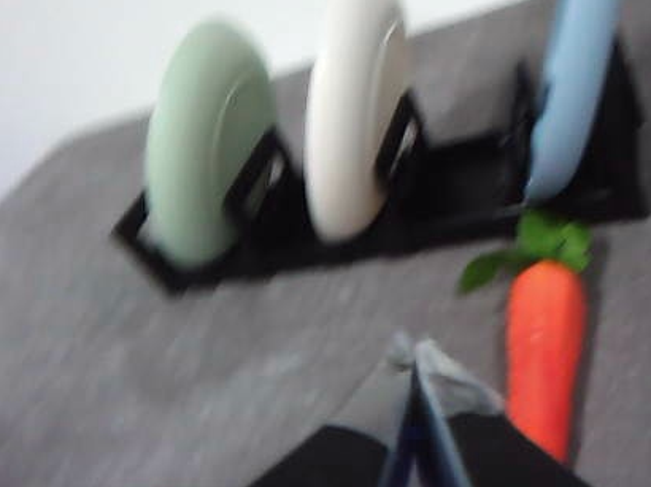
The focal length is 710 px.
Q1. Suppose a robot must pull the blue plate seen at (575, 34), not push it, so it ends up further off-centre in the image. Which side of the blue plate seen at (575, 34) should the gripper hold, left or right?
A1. Right.

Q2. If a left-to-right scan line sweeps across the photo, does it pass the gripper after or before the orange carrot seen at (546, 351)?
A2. Before.

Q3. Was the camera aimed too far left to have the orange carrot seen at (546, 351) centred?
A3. Yes.

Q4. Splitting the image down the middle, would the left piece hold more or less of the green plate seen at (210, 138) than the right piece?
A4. More.

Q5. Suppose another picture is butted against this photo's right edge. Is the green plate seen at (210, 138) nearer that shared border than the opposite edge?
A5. No.

